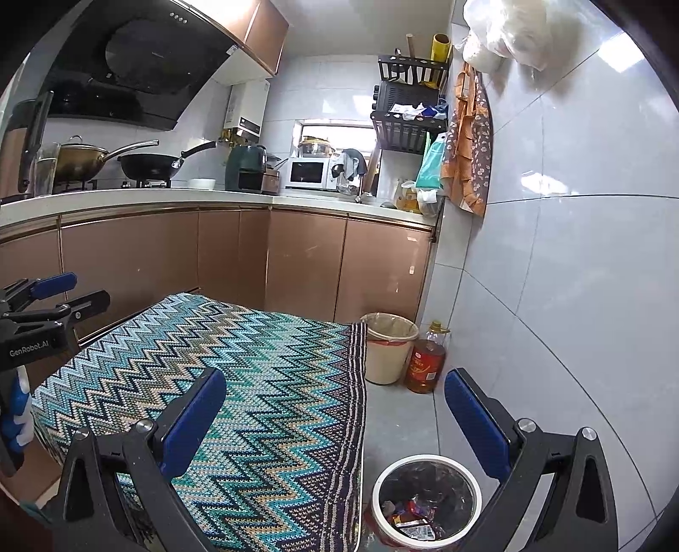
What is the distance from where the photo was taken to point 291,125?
185.3 cm

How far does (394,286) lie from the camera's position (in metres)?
1.381

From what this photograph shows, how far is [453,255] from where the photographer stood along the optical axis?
1105 millimetres

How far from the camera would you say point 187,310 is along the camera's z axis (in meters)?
0.618

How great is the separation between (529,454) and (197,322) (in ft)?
2.193

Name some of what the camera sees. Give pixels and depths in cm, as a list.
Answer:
- beige lined waste basket (389, 346): 108.8 cm
- oil bottle (426, 358): 108.7 cm
- round white-rimmed bin (426, 503): 43.5 cm

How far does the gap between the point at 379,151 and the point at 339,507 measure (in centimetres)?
195.0

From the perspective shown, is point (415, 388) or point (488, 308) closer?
point (488, 308)

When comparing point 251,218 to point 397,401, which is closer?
point 397,401

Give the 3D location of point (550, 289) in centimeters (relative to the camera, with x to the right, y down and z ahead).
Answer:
(42.8, 1.8, 40.2)

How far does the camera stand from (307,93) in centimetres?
176.2

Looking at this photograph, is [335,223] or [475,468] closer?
[475,468]

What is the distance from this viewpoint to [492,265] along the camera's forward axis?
0.760 meters

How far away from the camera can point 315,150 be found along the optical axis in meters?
1.886

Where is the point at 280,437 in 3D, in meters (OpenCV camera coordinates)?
(-0.081, 0.219, 0.301)

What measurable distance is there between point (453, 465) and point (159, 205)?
42.81 inches

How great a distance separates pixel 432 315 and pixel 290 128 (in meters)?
1.760

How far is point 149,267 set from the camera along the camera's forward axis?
2.187 ft
